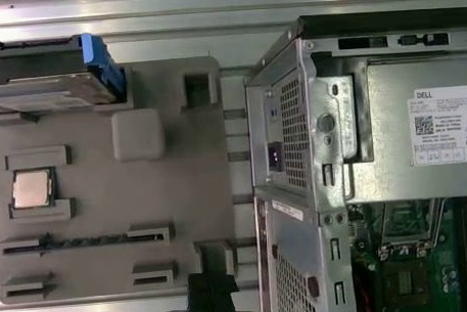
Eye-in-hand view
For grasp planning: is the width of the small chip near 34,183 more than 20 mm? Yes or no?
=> yes
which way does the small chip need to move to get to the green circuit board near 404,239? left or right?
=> right
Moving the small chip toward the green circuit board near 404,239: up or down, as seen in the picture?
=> down
